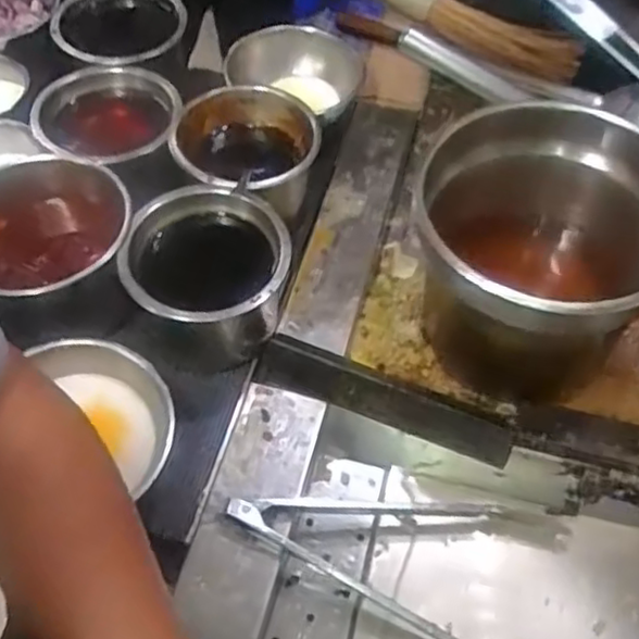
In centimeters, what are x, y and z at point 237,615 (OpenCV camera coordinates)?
(-6.8, 24.6, 61.2)

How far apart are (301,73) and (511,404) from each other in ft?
1.723

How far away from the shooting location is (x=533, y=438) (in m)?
0.675

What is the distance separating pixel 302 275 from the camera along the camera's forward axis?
795mm

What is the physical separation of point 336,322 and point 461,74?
1.197ft

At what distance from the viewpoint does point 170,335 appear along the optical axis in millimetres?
754

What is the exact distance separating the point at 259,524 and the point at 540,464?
265 mm

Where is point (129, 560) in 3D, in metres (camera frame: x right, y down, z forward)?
(-0.093, 0.118, 0.360)

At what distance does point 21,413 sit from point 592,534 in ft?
1.695

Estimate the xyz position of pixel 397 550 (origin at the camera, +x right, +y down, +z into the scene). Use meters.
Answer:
(0.069, 0.204, 0.650)

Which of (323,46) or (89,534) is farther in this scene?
(323,46)

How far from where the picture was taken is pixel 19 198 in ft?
2.466

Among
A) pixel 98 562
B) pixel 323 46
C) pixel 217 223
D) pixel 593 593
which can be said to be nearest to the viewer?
pixel 98 562

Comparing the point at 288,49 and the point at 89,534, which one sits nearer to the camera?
the point at 89,534

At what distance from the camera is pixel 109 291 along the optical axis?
759 millimetres

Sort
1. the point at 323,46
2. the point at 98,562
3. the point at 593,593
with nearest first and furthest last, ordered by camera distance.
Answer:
the point at 98,562
the point at 593,593
the point at 323,46

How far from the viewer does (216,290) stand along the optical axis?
651 mm

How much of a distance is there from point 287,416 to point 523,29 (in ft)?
2.206

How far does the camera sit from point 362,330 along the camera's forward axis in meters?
0.754

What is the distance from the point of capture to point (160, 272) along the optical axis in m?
0.652

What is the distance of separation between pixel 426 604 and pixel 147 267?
0.380 m

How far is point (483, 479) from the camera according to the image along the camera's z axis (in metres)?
0.682

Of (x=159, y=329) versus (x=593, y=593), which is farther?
(x=159, y=329)
